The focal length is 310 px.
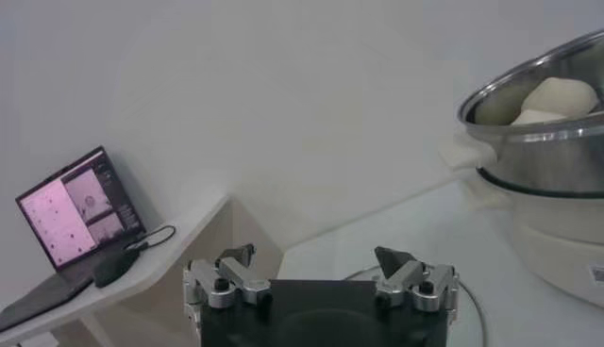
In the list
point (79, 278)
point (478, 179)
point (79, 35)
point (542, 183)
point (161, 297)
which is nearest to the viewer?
point (542, 183)

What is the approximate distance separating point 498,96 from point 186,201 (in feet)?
2.425

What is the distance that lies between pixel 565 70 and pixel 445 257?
12.47 inches

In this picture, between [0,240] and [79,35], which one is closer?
[79,35]

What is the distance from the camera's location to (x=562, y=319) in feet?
1.095

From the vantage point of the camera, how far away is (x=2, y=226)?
98.8 centimetres

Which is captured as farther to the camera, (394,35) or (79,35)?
(79,35)

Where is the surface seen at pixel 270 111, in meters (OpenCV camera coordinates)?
(-0.074, -0.156, 0.728)

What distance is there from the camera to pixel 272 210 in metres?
0.802

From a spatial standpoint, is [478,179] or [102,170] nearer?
[478,179]

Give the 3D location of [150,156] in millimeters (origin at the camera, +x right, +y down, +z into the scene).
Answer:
(-403, -60, 825)

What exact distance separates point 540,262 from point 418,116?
39.0 cm

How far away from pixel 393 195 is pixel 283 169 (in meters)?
0.268

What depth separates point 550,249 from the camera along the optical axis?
32.9 cm

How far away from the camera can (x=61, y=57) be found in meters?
0.791

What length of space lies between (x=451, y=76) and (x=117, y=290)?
0.739m

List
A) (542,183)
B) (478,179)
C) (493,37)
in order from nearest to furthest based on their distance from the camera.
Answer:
1. (542,183)
2. (478,179)
3. (493,37)

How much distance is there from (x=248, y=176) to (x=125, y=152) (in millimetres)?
350

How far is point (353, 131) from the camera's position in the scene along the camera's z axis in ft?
2.311

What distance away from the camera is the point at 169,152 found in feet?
2.657

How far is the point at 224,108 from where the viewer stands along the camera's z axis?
74.7 centimetres

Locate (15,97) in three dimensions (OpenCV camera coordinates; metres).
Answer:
(-0.787, -0.223, 0.849)

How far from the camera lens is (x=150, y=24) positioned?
2.377 feet
